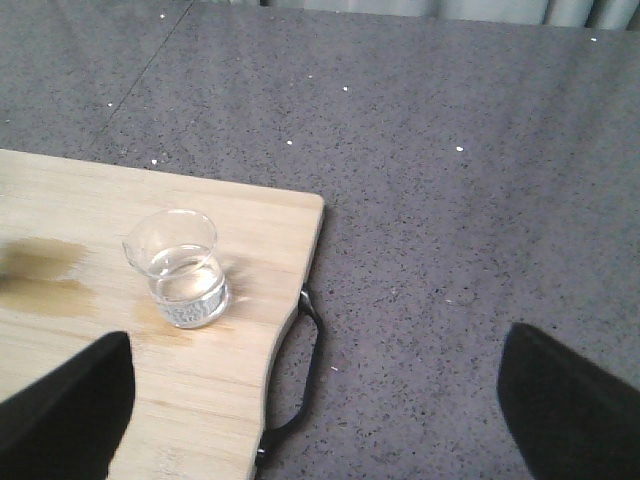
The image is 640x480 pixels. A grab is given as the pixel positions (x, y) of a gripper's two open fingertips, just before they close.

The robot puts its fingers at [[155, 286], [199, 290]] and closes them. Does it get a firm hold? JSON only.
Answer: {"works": false, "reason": "too_narrow"}

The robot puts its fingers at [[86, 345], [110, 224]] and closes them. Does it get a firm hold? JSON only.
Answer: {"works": false, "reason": "misses"}

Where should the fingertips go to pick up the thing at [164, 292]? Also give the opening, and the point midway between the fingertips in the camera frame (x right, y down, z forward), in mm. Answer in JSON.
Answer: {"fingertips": [[122, 293], [239, 249]], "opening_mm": 72, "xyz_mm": [-85, 25, 296]}

